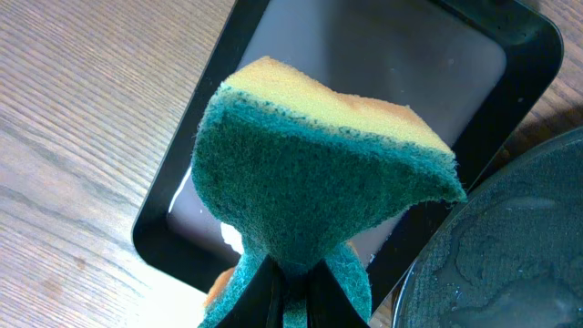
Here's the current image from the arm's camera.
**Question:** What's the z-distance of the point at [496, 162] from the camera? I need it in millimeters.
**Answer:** 228 millimeters

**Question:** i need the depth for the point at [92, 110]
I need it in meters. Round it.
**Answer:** 0.24 meters

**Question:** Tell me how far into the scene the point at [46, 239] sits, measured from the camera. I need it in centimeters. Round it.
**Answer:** 27 centimeters

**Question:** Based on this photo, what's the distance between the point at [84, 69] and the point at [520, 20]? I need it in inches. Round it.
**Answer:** 12 inches

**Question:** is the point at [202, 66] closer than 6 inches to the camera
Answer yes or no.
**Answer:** No

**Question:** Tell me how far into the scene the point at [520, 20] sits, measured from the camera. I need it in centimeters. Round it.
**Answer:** 18 centimeters

